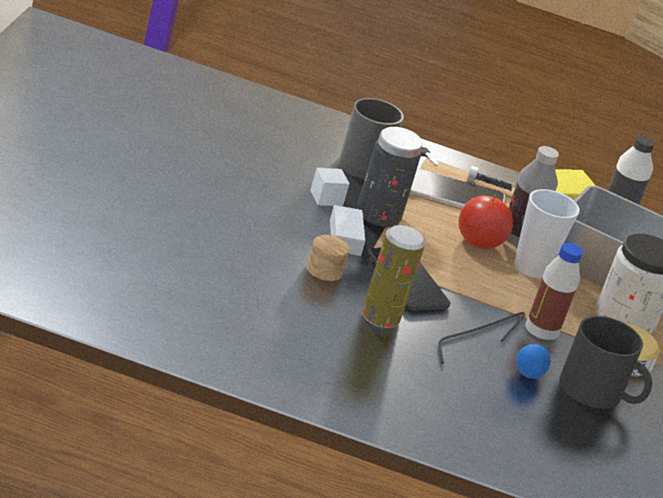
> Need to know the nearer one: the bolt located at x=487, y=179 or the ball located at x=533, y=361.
The ball
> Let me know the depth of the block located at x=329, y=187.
2.56 m
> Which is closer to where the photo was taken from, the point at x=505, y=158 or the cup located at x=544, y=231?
The cup located at x=544, y=231
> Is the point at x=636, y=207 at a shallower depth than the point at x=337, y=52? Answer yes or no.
Yes
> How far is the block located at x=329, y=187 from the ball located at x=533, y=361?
0.44 m
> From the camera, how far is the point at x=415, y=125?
4.62 m
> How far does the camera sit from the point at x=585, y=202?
2.66 m
